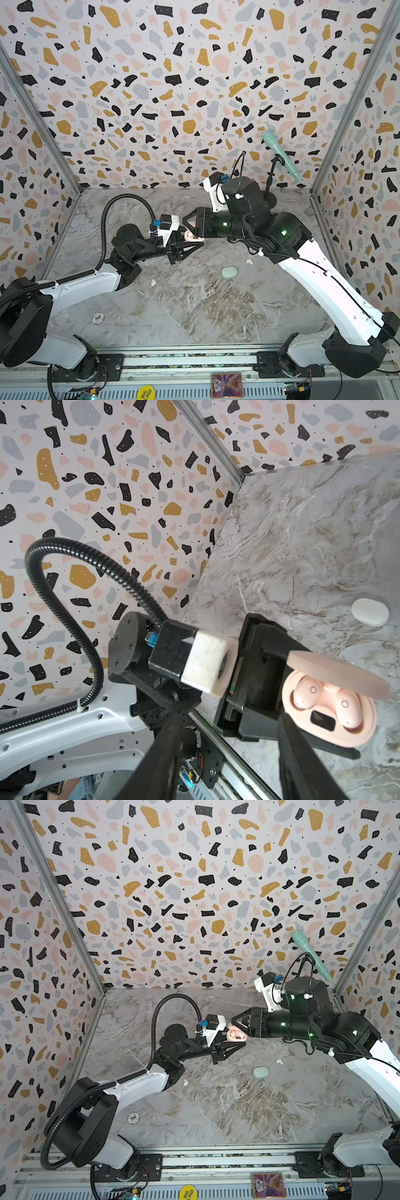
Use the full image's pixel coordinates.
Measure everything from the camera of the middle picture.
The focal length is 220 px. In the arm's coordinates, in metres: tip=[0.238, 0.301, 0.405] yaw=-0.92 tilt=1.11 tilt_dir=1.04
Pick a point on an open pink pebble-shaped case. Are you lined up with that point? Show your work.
Open pink pebble-shaped case: at (362, 732)
Going straight down, the gripper lands at: (373, 729)
Gap right in the picture ≈ 0.037 m (measured in the arm's xy plane; from this camera angle, the point appears left of the landing spot)
Gap up in the picture ≈ -0.002 m
Picture right, in the arm's axes = (cos(yaw), sin(yaw)) = (cos(-0.92), sin(-0.92)) = (0.606, -0.796)
Picture up, in the arm's axes = (-sin(yaw), cos(yaw)) = (0.796, 0.606)
Move = gap right × picture right + gap up × picture up = 0.037 × (0.606, -0.796) + (-0.002) × (0.796, 0.606) = (0.021, -0.031) m
New position = tip + move = (0.238, 0.301) + (0.021, -0.031) = (0.259, 0.270) m
Length of the move = √(0.021² + (-0.031)²) = 0.037 m
Lined up (within 0.02 m)? 0.037 ≥ 0.02, so no
